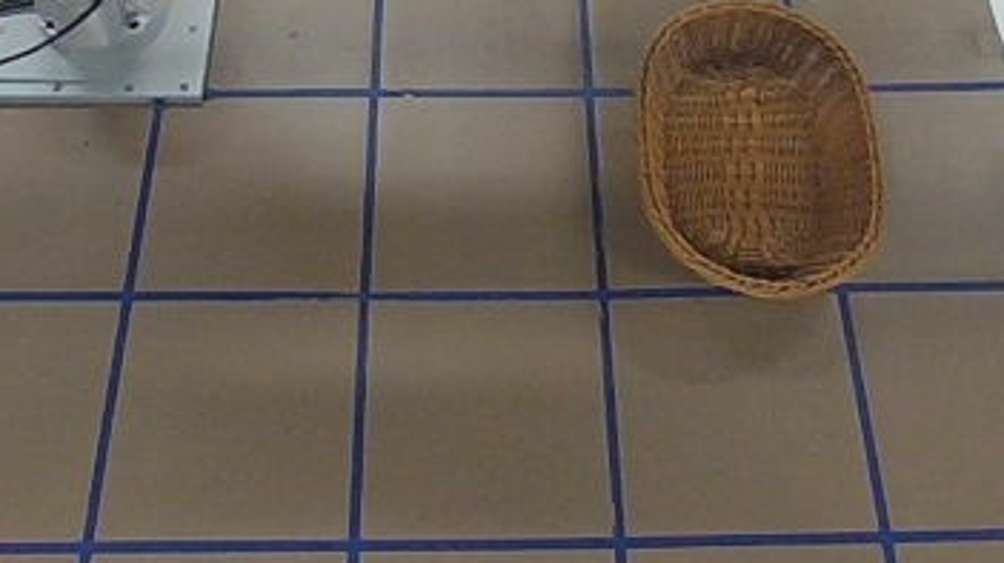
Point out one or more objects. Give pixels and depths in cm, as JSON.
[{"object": "woven wicker basket", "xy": [759, 121], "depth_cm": 114.1}]
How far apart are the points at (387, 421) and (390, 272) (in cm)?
15.3
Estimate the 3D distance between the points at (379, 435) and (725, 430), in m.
0.329
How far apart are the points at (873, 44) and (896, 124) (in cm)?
11.1
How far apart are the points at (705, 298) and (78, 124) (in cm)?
70.3
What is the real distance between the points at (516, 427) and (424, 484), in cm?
10.1
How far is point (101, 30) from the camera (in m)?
1.163
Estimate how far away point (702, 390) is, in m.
1.013
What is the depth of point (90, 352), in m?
1.036
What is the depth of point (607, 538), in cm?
95.1
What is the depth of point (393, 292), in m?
1.066
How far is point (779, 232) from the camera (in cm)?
107.7
